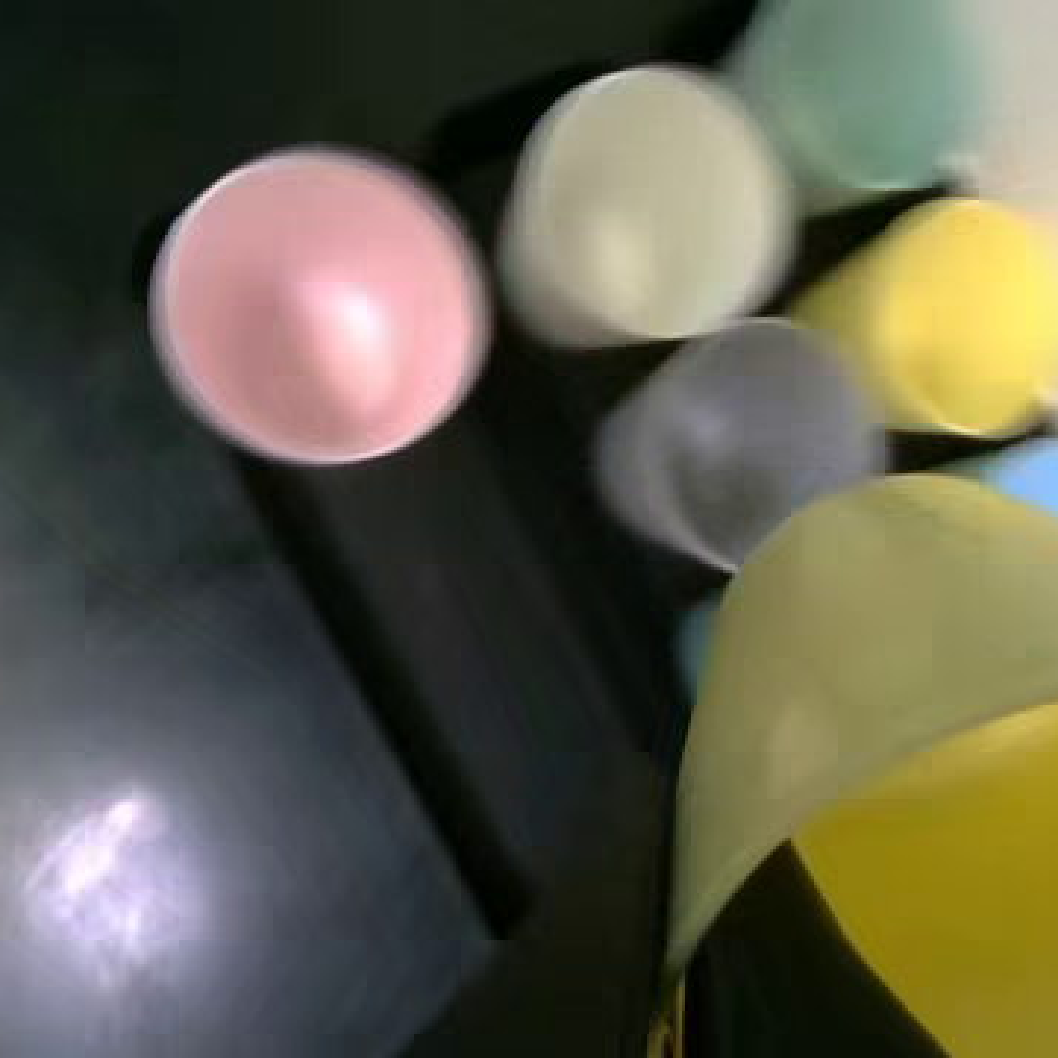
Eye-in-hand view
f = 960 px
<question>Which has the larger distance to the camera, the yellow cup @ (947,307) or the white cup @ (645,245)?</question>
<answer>That would be the yellow cup.</answer>
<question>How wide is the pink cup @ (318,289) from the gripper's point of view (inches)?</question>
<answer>It measures about 3.2 inches.</answer>
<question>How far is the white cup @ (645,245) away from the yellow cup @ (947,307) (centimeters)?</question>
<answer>About 11.5 centimeters apart.</answer>
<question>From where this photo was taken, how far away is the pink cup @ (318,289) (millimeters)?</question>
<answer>Somewhere near 257 millimeters.</answer>
